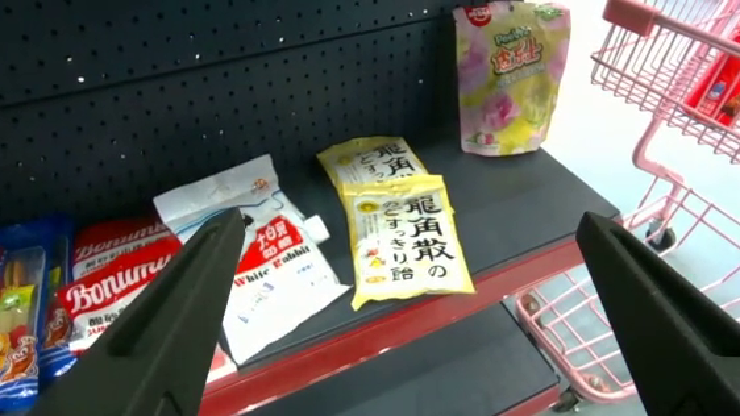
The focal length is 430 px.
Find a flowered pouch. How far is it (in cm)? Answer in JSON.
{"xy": [511, 32], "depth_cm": 57.0}
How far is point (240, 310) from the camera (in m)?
0.44
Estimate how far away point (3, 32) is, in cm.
39.7
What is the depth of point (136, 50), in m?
0.45
